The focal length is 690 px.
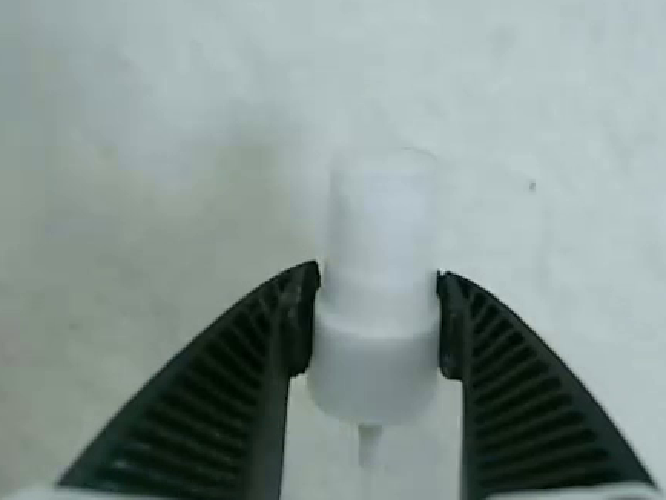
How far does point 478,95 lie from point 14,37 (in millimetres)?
118

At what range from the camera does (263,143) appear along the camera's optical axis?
0.18 meters

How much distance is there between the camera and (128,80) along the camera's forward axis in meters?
0.18

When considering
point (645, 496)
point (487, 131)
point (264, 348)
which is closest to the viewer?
point (645, 496)

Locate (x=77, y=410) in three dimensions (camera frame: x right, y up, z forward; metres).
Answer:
(-0.071, -0.045, 0.206)

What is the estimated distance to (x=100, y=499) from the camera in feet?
0.27

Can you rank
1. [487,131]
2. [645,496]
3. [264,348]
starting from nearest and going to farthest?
[645,496], [264,348], [487,131]

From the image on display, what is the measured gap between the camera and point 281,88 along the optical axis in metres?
0.17

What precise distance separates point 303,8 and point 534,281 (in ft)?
0.29

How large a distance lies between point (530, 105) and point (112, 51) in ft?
0.34

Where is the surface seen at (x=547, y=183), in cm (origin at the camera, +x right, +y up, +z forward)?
(5.3, 1.6, 16.5)

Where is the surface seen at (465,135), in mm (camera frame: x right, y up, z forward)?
(33, 28, 167)

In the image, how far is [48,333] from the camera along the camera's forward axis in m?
0.20

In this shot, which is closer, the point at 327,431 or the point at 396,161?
the point at 396,161

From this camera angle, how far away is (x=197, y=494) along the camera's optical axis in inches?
3.44

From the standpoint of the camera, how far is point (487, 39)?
0.16 metres

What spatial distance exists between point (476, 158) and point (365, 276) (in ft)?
0.19

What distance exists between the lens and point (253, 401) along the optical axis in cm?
10.5

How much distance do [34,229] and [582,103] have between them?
0.479 ft

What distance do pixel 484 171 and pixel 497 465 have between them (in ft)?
0.31

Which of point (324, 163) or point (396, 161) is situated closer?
point (396, 161)

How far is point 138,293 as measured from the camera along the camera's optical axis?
0.635 feet

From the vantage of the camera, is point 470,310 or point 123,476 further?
point 470,310
